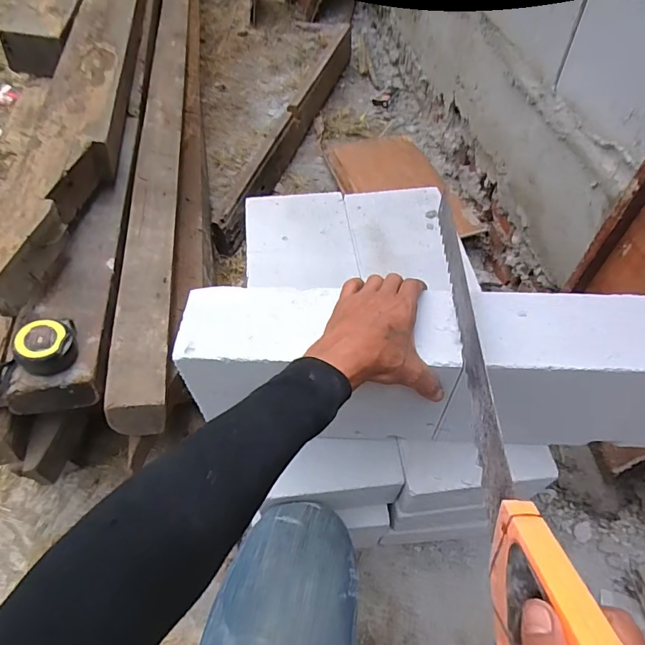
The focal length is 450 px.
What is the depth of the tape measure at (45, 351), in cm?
57.7
